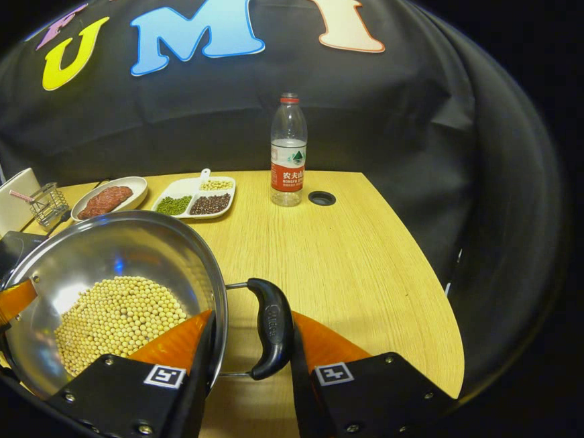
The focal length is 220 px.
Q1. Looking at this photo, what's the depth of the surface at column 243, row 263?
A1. It's roughly 11.2 inches from the lens.

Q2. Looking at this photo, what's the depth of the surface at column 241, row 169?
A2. It's roughly 21.2 inches from the lens.

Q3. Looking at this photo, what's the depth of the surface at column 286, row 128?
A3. It's roughly 12.9 inches from the lens.

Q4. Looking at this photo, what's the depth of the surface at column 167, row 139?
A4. It's roughly 18.2 inches from the lens.

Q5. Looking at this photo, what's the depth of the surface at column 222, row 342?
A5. It's roughly 3.6 inches from the lens.

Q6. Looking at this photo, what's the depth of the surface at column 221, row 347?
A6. It's roughly 3.5 inches from the lens.

